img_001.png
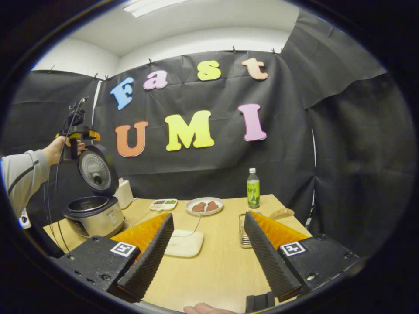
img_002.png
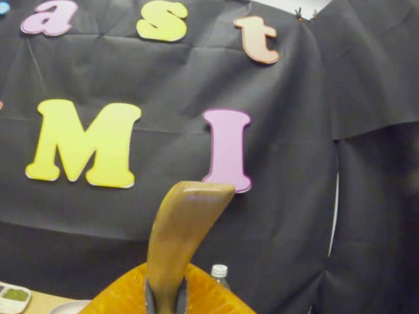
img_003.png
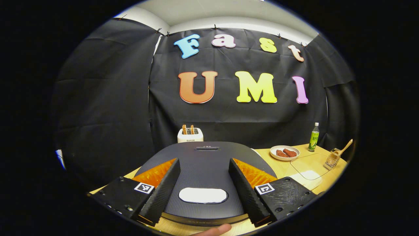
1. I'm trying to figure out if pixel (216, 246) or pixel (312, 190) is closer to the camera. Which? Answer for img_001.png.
pixel (216, 246)
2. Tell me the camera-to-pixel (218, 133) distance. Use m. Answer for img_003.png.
0.717 m
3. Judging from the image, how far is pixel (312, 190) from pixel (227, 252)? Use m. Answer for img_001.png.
0.892 m
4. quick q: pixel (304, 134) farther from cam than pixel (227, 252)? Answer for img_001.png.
yes
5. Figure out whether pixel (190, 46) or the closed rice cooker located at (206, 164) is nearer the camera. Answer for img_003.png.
the closed rice cooker located at (206, 164)
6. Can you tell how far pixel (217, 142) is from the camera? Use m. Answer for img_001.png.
0.960 m
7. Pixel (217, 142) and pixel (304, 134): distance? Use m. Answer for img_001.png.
0.657 m
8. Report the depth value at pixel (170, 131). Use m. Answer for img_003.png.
0.775 m
